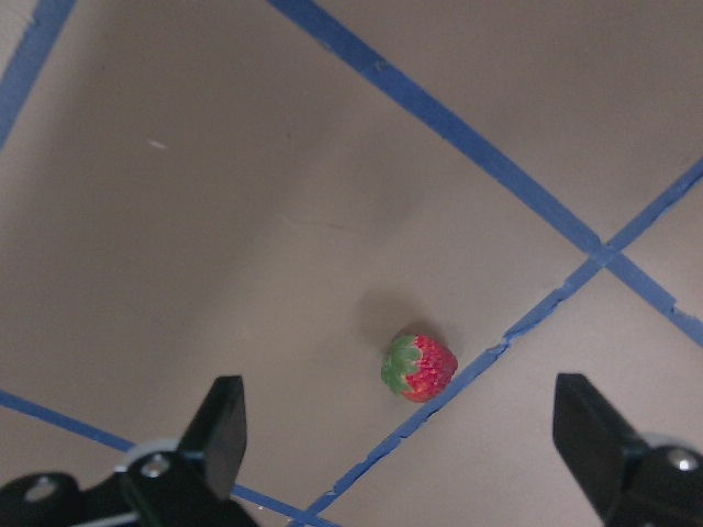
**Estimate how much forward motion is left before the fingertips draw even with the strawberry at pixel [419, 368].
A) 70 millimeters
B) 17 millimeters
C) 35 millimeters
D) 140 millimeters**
A) 70 millimeters

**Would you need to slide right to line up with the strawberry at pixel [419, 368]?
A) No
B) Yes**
B) Yes

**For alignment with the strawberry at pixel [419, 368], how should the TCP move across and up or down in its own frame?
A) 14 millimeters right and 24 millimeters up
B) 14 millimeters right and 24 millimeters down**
B) 14 millimeters right and 24 millimeters down

